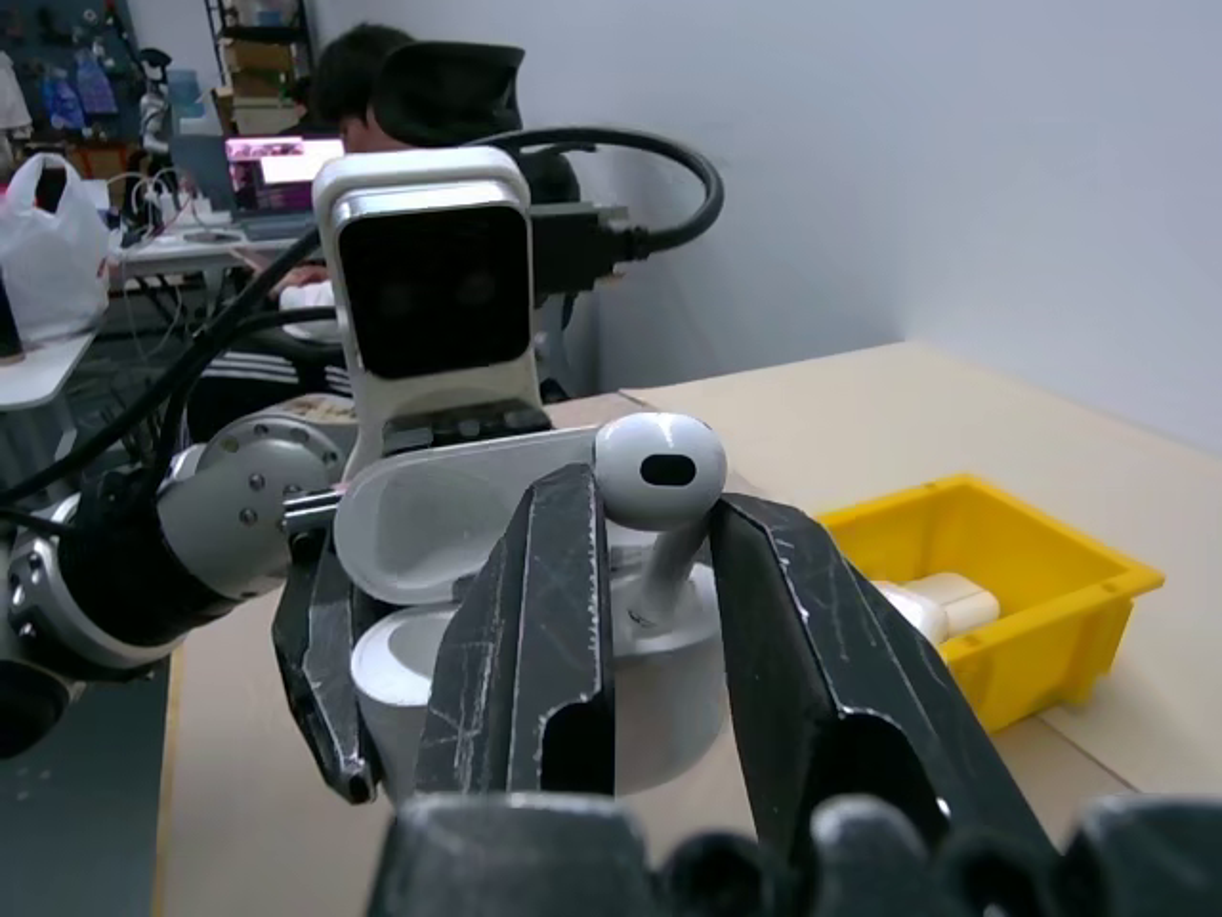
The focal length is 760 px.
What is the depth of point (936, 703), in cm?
6.1
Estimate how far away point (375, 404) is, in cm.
17.1
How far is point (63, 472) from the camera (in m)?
0.233
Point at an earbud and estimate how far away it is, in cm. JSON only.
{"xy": [659, 463], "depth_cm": 9.6}
